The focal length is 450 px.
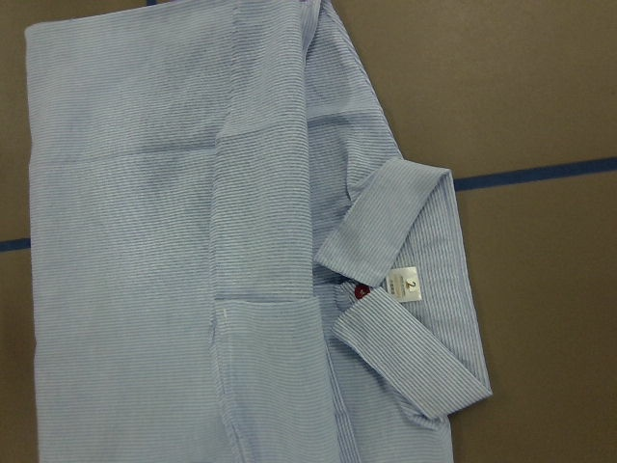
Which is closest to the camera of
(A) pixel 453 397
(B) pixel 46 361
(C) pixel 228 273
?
(A) pixel 453 397

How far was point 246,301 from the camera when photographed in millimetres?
343

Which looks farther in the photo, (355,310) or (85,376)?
(85,376)

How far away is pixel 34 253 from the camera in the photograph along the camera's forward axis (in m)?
0.40

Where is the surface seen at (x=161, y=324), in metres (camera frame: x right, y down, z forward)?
(-0.122, 0.078, 0.368)

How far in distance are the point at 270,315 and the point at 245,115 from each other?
0.17m

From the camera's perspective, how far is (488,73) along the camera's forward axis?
0.34 metres

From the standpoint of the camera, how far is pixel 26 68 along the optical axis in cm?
42.4

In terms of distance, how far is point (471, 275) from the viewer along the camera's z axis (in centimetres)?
33.0

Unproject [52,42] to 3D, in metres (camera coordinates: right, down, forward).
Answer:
(-0.243, -0.177, 0.420)

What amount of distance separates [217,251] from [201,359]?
0.09 metres

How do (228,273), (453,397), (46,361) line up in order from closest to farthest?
(453,397) → (228,273) → (46,361)

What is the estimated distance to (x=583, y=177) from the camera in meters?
0.32

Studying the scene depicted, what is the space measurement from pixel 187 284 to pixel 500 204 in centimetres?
25.3

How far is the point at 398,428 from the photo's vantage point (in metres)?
0.32

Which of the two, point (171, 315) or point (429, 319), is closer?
point (429, 319)

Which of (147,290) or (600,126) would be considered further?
(147,290)

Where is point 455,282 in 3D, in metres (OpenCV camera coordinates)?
(0.107, 0.038, 0.329)

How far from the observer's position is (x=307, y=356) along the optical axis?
1.056ft

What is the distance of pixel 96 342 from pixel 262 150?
0.706 ft

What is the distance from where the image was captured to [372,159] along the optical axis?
0.35m

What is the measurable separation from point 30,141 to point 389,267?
351 millimetres

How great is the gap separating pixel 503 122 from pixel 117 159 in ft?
1.05
